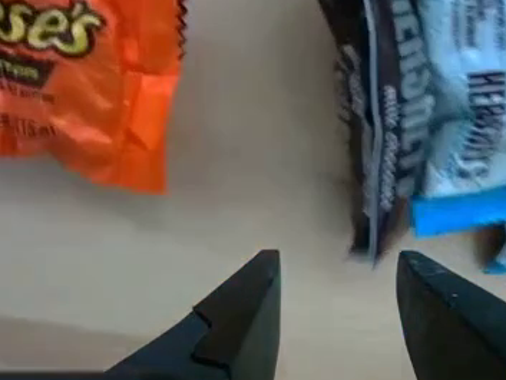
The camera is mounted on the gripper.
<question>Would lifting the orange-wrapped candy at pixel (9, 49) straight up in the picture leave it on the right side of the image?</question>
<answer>No.</answer>
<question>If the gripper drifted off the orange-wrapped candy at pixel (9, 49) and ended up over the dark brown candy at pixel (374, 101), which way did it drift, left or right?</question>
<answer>Right.</answer>
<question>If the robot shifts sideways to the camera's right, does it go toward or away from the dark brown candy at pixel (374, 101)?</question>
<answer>Toward.</answer>
